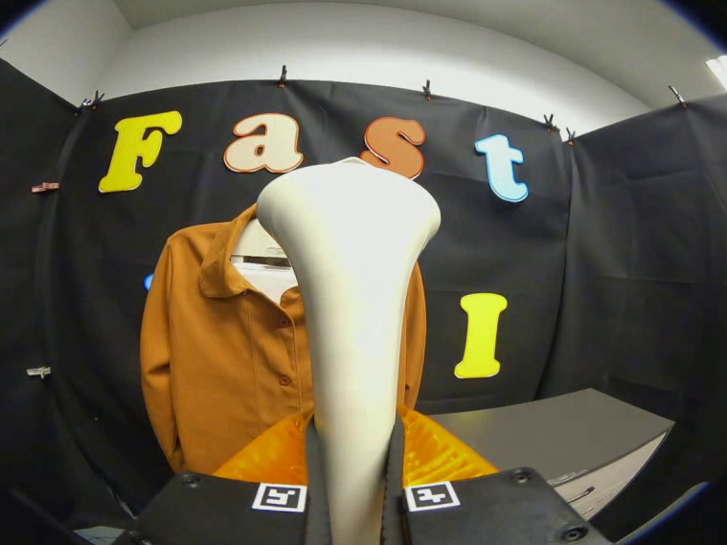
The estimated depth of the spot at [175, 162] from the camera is 0.760 metres.
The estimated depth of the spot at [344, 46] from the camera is 0.900 metres.
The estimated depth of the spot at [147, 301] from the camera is 0.394 metres.
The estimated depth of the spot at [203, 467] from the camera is 0.356 metres.
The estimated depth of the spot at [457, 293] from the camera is 0.915 metres.
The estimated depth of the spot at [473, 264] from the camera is 0.924 metres.
